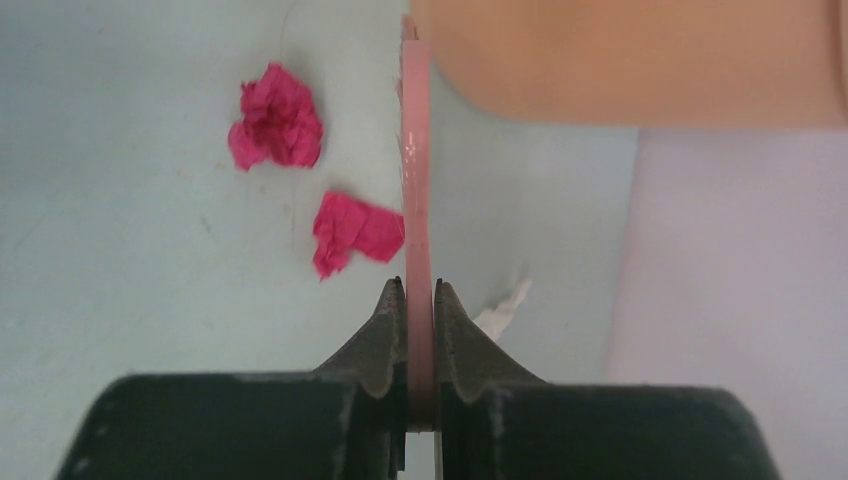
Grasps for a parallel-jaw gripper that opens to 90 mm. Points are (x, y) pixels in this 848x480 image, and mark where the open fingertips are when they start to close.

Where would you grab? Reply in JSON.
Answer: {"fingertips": [[266, 191], [268, 36]]}

